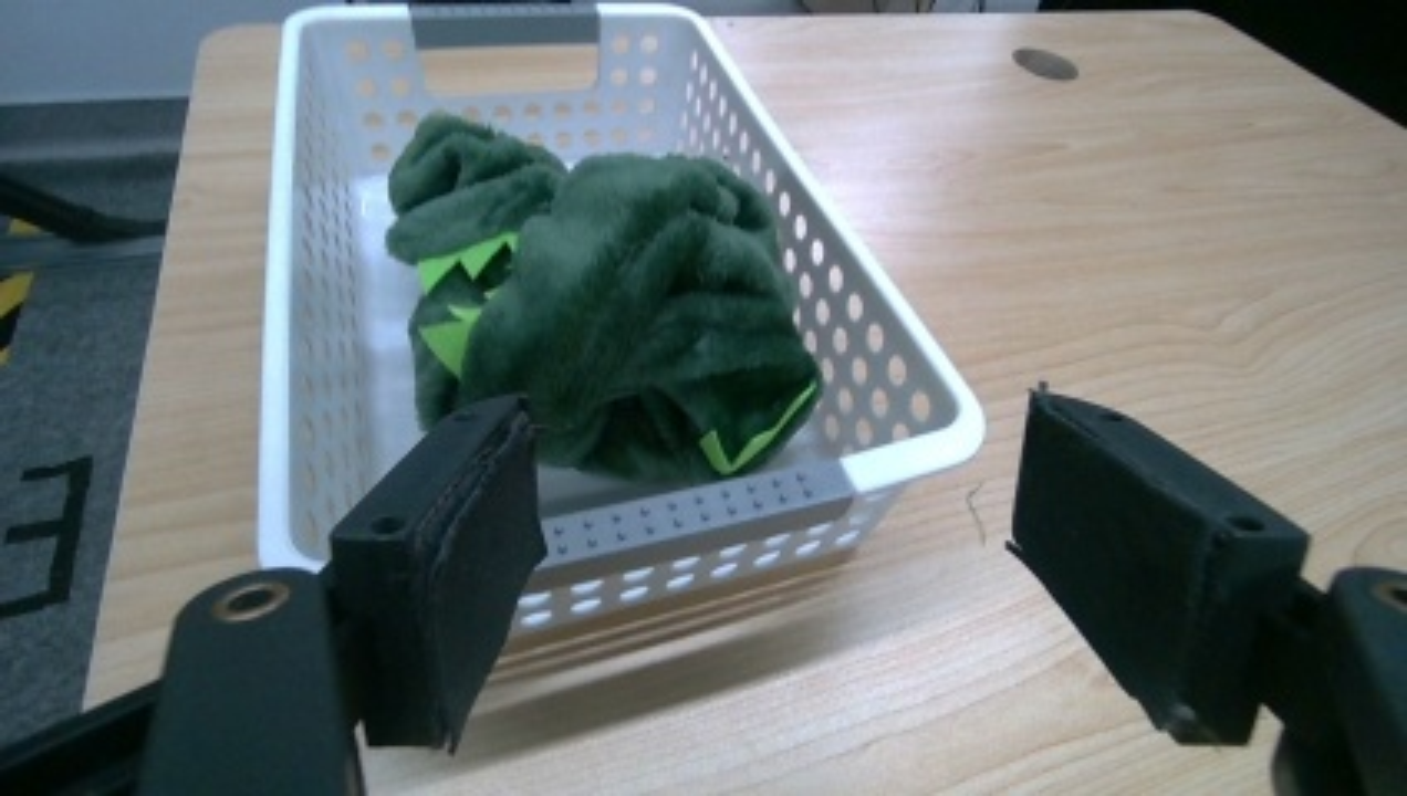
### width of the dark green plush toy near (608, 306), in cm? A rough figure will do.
12 cm.

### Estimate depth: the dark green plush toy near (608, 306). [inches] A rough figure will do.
7 in.

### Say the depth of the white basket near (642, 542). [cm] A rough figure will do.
15 cm.

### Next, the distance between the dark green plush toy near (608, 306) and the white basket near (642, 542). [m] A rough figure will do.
0.06 m.

